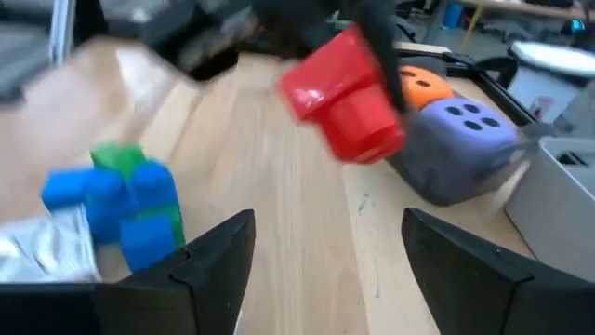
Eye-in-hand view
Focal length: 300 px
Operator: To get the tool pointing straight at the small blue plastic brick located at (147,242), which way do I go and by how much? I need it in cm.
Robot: Shift 11.4 centimeters to the left and 6.3 centimeters down.
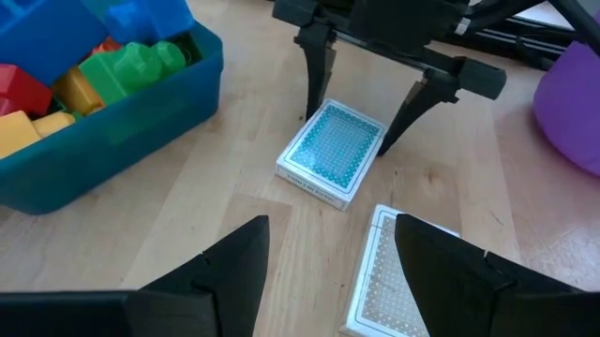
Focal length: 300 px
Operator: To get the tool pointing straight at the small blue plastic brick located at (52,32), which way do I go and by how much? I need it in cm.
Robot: Shift 16.8 centimeters to the left and 7.3 centimeters up.
